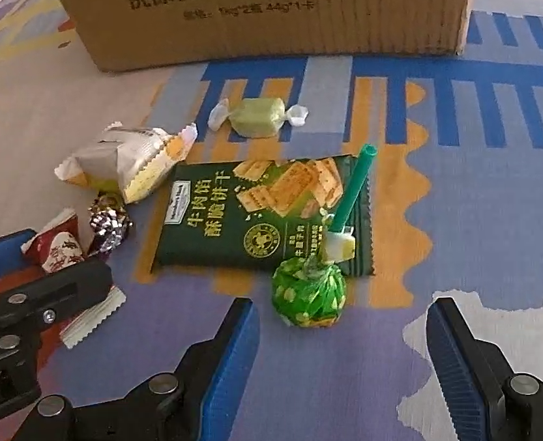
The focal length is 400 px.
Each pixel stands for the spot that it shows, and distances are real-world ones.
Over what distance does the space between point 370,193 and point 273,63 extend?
102 mm

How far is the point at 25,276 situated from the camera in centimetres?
17.1

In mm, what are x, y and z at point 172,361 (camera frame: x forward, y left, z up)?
(145, 39, -54)

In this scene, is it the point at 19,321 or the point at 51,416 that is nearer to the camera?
the point at 51,416

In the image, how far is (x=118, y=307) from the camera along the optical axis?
0.162 m

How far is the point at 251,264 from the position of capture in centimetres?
15.0

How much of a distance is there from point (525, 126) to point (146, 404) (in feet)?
0.607

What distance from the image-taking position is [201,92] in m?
0.215

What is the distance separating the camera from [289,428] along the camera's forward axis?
0.407 feet

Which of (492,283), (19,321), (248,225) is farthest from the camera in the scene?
(248,225)

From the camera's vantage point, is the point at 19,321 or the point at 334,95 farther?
the point at 334,95

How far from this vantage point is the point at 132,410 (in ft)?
0.238

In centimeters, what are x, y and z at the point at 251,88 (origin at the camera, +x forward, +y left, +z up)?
(20.7, 1.2, 7.0)

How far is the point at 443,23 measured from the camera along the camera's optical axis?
0.542 ft

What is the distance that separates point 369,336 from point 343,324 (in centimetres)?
1.0

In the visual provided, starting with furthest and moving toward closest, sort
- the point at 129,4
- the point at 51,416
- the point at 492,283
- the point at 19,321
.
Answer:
the point at 129,4 > the point at 492,283 > the point at 19,321 > the point at 51,416

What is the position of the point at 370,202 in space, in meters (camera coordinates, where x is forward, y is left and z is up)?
(0.158, -0.040, 0.007)

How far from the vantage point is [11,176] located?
227 mm

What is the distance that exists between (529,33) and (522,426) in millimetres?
226

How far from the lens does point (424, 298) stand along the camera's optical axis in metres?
0.134

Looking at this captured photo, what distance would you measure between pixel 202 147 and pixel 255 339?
4.32 inches

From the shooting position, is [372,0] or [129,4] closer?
[372,0]

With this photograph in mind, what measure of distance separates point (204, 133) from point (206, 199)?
51 mm
